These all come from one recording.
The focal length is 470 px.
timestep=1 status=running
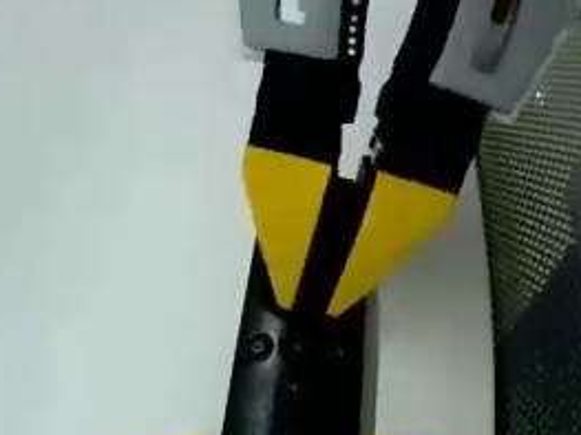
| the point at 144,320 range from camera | 157 mm |
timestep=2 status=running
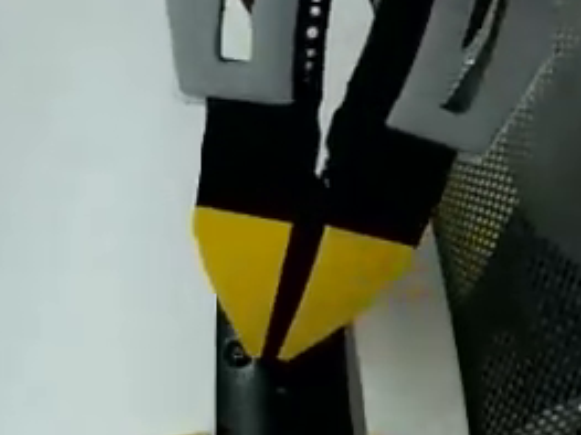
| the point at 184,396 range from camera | 140 mm |
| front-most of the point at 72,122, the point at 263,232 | the point at 263,232 |
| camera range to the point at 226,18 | 264 mm |
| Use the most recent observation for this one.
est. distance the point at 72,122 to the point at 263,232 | 160 mm |
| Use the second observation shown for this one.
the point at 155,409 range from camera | 137 mm |
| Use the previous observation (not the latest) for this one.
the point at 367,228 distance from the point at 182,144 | 117 mm |
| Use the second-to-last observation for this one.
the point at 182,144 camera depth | 208 mm |
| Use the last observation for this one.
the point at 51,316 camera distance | 154 mm |
